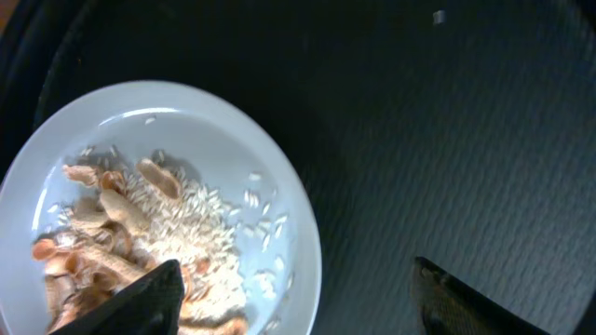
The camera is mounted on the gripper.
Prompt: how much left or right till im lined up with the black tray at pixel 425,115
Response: 6.6 cm to the right.

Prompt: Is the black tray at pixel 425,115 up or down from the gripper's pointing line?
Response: Up.

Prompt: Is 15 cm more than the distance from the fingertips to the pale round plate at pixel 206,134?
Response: Yep.

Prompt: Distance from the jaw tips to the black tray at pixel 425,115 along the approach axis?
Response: 8.2 cm.

